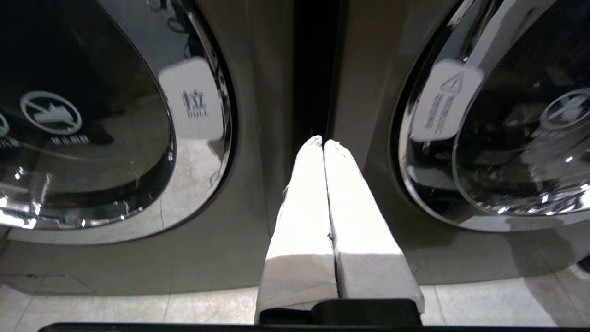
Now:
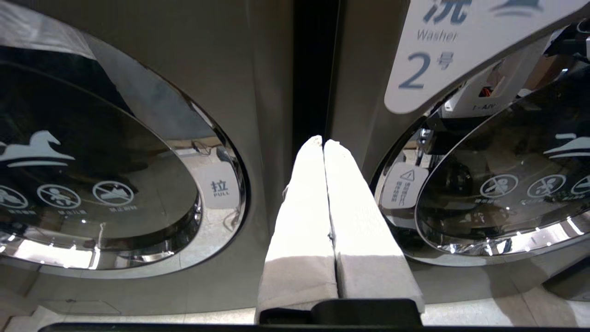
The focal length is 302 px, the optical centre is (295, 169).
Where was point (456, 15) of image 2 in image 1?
out of view
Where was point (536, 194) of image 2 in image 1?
out of view
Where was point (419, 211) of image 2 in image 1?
[458, 147]
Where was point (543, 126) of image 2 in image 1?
out of view
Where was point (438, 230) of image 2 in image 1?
[476, 179]
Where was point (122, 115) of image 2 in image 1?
out of view
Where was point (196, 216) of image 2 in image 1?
[168, 153]
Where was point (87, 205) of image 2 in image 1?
[21, 134]
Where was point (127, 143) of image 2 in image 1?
[52, 15]
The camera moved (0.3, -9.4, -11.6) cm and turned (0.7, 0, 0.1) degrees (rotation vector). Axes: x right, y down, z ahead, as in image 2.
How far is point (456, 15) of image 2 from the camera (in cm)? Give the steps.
Match in image 1: out of view, so can't triangulate
Estimated depth ≈ 24.9 cm
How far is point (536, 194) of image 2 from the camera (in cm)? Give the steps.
Match in image 1: out of view, so can't triangulate
Estimated depth ≈ 49.1 cm
